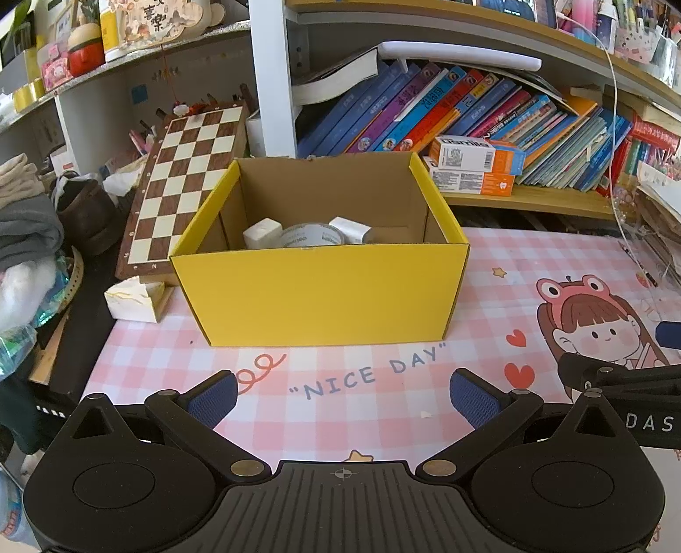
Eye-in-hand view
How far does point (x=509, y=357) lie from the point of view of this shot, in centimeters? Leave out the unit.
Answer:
29.2
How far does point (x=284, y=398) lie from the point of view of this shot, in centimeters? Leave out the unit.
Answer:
27.0
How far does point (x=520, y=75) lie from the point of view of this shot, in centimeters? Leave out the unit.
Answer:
40.3
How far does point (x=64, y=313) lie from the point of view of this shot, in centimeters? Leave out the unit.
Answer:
31.1
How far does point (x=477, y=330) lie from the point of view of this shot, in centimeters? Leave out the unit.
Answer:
32.2
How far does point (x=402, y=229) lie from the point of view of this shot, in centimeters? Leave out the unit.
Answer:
46.3
